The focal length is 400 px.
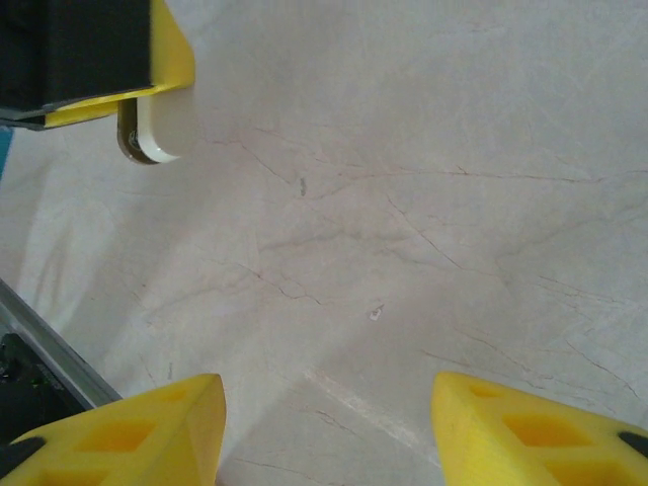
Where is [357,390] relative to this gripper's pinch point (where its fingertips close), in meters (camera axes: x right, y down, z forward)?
(0.021, 0.050, 0.139)

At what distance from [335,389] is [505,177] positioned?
0.502 feet

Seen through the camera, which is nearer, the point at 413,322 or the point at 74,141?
the point at 413,322

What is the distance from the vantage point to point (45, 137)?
446 millimetres

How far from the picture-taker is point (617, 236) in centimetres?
17.8

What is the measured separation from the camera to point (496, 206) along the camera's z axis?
8.04 inches

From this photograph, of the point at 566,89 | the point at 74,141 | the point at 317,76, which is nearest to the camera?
the point at 566,89

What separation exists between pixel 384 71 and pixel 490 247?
0.409 feet

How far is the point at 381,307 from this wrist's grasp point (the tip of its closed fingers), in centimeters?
14.1

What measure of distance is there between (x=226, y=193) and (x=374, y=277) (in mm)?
134

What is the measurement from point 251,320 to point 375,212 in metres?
0.114

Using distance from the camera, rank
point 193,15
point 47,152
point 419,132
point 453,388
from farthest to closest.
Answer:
point 47,152 → point 193,15 → point 419,132 → point 453,388

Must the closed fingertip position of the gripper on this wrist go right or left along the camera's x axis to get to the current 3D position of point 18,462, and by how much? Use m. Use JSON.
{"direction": "left", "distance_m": 0.046}

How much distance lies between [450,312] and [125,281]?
0.277m

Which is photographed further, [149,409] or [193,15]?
[193,15]

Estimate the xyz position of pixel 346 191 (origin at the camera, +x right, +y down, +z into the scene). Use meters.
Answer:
(0.017, -0.033, 0.248)

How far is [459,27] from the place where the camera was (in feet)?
0.731

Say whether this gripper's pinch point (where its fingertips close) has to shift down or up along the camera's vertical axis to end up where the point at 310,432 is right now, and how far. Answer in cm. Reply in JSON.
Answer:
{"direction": "down", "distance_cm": 8.1}

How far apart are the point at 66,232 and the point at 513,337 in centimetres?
41.7

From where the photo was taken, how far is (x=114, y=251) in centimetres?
36.1

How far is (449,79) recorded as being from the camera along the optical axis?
223 millimetres

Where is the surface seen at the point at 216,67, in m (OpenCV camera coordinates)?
(-0.083, -0.142, 0.318)

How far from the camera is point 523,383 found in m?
0.190

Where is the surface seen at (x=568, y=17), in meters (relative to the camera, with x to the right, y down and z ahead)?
(0.124, -0.113, 0.196)

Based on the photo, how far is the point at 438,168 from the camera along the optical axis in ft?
0.725

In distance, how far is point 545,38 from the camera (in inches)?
7.89

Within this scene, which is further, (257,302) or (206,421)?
(257,302)
